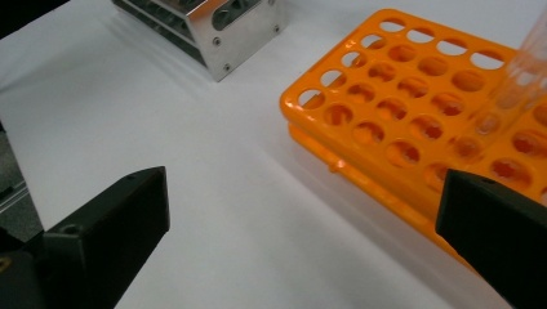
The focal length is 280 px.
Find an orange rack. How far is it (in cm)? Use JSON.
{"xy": [382, 106], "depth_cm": 17.5}
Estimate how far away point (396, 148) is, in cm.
15.8
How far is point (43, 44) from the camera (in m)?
0.389
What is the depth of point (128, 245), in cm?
7.1
